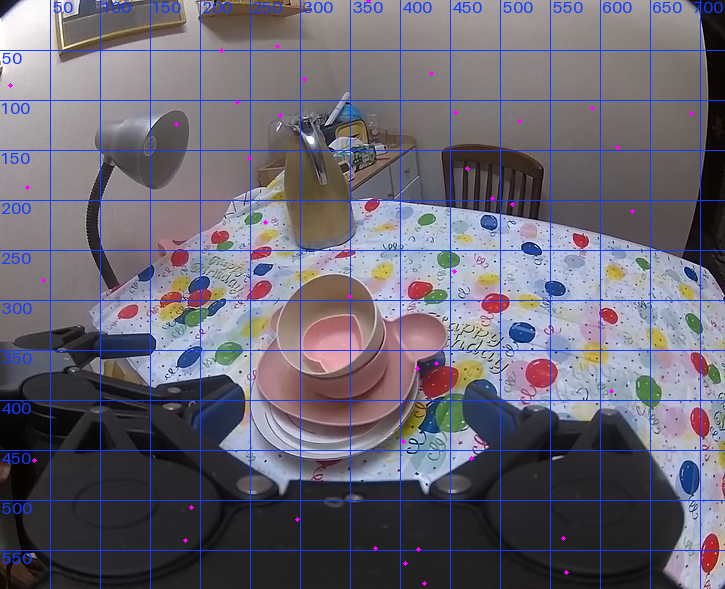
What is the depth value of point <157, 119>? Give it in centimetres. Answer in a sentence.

It's roughly 38.5 centimetres from the lens.

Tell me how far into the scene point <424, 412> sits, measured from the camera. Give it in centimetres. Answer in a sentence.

I'd estimate 37.1 centimetres.

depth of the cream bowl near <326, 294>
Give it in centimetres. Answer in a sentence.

That's 37.9 centimetres.

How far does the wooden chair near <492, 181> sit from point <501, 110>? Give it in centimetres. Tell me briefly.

Straight line: 30.5 centimetres.

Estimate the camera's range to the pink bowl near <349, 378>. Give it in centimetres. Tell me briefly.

Around 34.0 centimetres.

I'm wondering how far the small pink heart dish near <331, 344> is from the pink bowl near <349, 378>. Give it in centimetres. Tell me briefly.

Roughly 5.5 centimetres.

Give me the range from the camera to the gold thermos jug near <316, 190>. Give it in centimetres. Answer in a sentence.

That's 64.5 centimetres.

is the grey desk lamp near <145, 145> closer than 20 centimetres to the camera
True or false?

false

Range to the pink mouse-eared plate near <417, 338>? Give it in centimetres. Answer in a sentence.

It's roughly 40.6 centimetres from the lens.

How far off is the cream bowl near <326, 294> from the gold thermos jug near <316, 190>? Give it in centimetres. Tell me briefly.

Around 34.8 centimetres.

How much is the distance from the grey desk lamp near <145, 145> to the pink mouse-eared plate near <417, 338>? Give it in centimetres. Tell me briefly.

Approximately 47.8 centimetres.

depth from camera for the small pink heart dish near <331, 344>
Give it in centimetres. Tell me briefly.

Roughly 37.9 centimetres.

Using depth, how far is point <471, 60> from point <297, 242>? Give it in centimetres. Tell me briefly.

101.8 centimetres or so.

